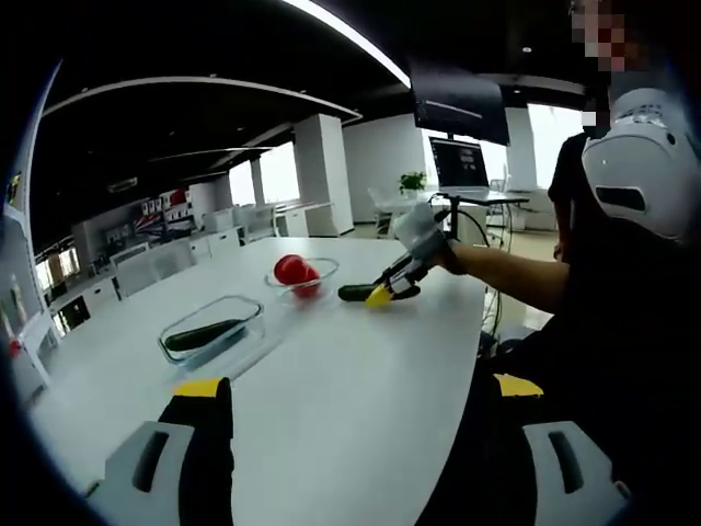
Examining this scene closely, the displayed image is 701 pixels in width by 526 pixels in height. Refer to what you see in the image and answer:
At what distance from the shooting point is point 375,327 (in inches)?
14.77

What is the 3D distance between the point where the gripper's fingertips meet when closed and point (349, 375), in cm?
17.8

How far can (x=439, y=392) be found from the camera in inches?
8.98

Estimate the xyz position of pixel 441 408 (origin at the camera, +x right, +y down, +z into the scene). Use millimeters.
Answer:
(91, 153, 206)

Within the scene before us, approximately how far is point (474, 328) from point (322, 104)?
441.7 centimetres

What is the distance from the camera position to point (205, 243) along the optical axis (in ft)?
6.697

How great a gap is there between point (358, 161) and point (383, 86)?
1.978 m

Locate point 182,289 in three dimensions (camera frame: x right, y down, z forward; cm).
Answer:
(-62.6, 8.1, 64.6)

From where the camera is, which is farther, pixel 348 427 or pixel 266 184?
pixel 266 184

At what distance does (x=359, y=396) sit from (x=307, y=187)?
456.7cm

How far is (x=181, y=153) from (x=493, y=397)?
574.0 centimetres

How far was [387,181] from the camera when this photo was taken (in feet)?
15.267

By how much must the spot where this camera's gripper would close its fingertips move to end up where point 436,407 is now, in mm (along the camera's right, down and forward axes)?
(88, 102, 85)

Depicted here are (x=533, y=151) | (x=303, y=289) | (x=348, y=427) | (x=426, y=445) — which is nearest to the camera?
(x=426, y=445)

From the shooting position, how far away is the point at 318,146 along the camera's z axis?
12.560ft

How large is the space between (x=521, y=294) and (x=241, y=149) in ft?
20.322

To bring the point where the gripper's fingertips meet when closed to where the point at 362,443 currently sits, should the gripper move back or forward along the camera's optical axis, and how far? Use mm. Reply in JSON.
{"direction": "forward", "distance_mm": 56}

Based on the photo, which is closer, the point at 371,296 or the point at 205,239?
the point at 371,296

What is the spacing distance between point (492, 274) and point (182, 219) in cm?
902.3

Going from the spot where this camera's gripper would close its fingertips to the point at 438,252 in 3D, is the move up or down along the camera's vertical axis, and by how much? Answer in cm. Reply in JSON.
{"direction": "up", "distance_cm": 7.4}

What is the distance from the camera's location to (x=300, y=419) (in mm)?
213

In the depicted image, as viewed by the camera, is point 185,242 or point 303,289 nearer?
point 303,289

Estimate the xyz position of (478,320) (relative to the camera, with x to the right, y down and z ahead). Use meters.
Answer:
(0.200, 0.089, 0.344)

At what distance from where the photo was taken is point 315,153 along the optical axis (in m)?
3.919

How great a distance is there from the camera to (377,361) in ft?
0.976

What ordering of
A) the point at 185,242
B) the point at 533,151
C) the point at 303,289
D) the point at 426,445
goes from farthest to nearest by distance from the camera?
the point at 533,151, the point at 185,242, the point at 303,289, the point at 426,445

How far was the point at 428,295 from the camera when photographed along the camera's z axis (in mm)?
454
